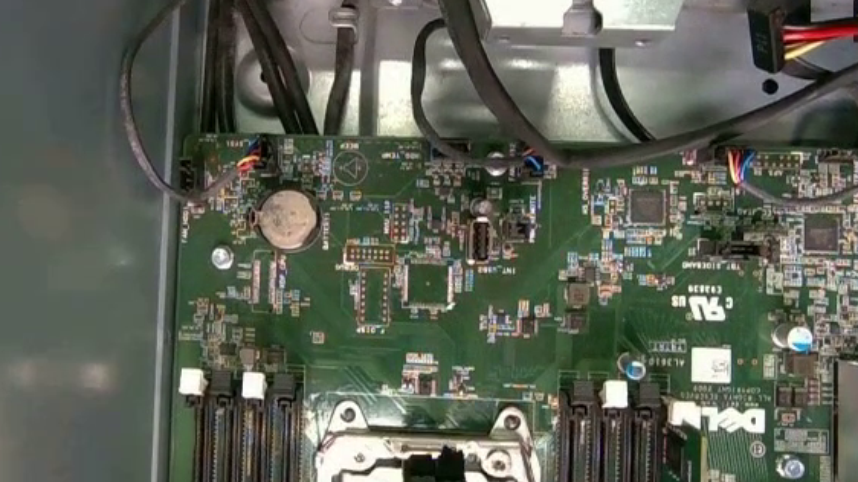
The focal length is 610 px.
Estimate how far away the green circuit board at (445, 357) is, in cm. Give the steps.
Physical span ≈ 22.5 cm
Endpoints: (177, 354), (836, 363)
Apparent span = sqrt((836 - 177)^2 + (363 - 354)^2) = 659 px
Distance from the camera = focal length * physical span / apparent span = 610 * 22.5 / 659 = 20.8 cm
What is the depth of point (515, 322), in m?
0.207
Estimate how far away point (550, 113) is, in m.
0.223
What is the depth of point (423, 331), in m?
0.209
